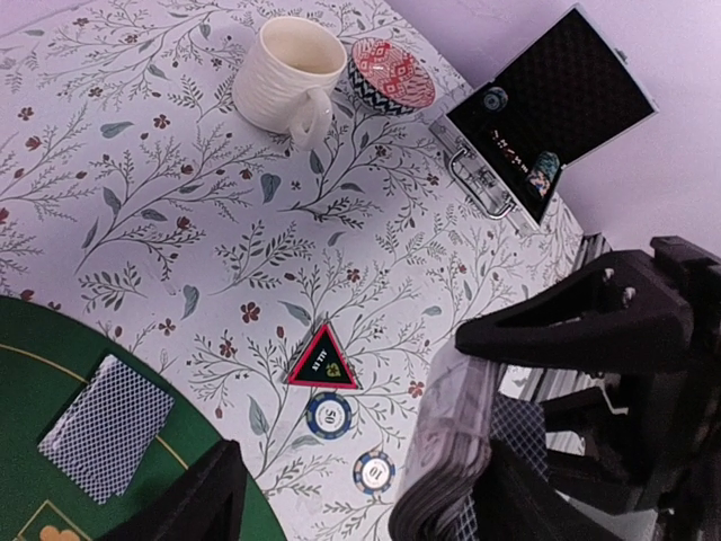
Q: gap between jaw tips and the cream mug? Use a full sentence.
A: Measured at the fingertips, my distance to the cream mug is 0.307 metres.
